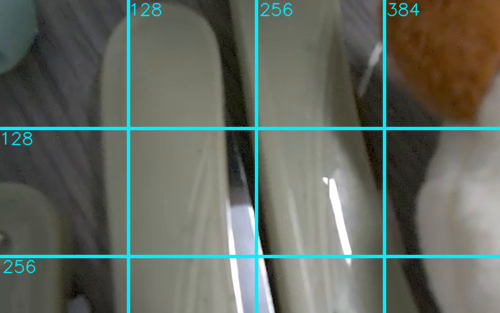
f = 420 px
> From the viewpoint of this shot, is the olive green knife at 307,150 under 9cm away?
Yes
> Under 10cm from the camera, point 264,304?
Yes
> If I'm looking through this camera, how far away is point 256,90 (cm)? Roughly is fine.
Approx. 8cm
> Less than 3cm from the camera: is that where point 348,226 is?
No
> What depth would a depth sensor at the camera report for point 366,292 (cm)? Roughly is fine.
Approx. 6cm
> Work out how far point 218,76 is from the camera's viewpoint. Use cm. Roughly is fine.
Approx. 8cm
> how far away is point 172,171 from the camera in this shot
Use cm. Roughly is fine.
Approx. 7cm
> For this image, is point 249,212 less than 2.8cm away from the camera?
No
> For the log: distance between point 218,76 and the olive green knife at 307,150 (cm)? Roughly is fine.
Approx. 2cm
